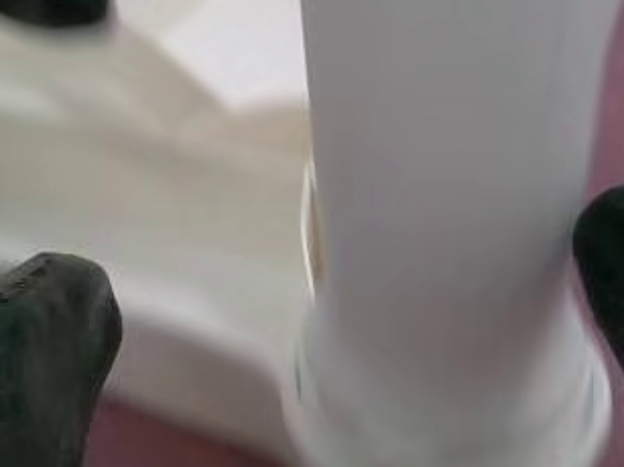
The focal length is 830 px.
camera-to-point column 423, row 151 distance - 9 centimeters.
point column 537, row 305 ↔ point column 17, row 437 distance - 7 centimeters.
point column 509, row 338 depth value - 11 centimeters.
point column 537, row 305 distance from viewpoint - 11 centimeters.
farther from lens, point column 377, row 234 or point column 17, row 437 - Point column 377, row 234.
